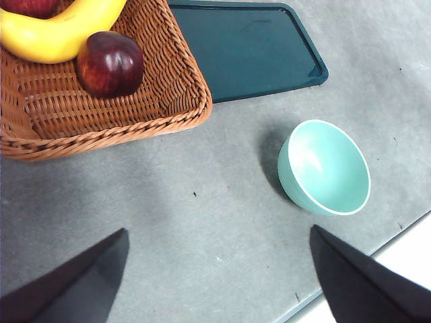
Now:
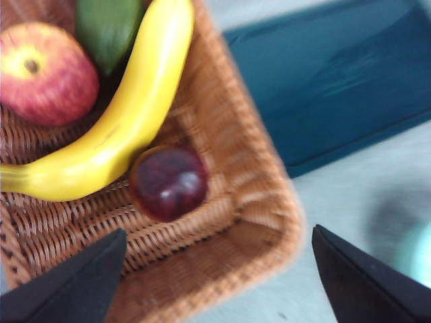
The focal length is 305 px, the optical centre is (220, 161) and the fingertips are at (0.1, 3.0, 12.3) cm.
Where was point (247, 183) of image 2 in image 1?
[172, 83]
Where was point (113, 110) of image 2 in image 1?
[73, 7]
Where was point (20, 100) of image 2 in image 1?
out of view
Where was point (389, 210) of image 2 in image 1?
[272, 136]
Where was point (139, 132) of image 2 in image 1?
[91, 28]
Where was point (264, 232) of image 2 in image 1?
[184, 110]
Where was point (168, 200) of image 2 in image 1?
[112, 64]
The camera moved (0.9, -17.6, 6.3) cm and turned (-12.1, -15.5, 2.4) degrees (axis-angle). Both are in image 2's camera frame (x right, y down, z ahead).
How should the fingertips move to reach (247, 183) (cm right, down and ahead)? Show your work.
In image 1: (172, 83)
Lens distortion: small
With the camera's turn undone = (172, 83) rotated by (12.1, 15.5, -2.4) degrees = (250, 10)
Shift in y = 10 - 183 = -173 px
Pixels from centre = 10 - 161 = -151 px
Depth = (focal length · move down - pixels from centre · move ahead) / shift = (305 · (-17.6) - (-151) · 6.3) / (-173) = (-5368 - (-951.3)) / (-173) = -4416.7 / (-173) = 25.5 cm
Right of the camera = (x - centre x) · depth / focal length = (247 - 220) · 25.5 / 305 = 2.3 cm
Down from the camera = (y - centre y) · depth / focal length = (183 - 161) · 25.5 / 305 = 1.8 cm
Offset = (right, down, depth) - fingertips = (2.3, 1.8, 25.5) - (0.1, 3.0, 12.3) = (2.2, -1.2, 13.2) cm
Between the fingers? no
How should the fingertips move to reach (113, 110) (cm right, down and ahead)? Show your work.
In image 1: (73, 7)
Lens distortion: small
With the camera's turn undone = (73, 7) rotated by (12.1, 15.5, -2.4) degrees = (145, -59)
Shift in y = -59 - 110 = -169 px
Pixels from centre = -59 - 161 = -220 px
Depth = (focal length · move down - pixels from centre · move ahead) / shift = (305 · (-17.6) - (-220) · 6.3) / (-169) = (-5368 - (-1386)) / (-169) = -3982 / (-169) = 23.6 cm
Right of the camera = (x - centre x) · depth / focal length = (113 - 220) · 23.6 / 305 = -8.3 cm
Down from the camera = (y - centre y) · depth / focal length = (110 - 161) · 23.6 / 305 = -3.9 cm
Offset = (right, down, depth) - fingertips = (-8.3, -3.9, 23.6) - (0.1, 3.0, 12.3) = (-8.4, -6.9, 11.3) cm
Between the fingers? no
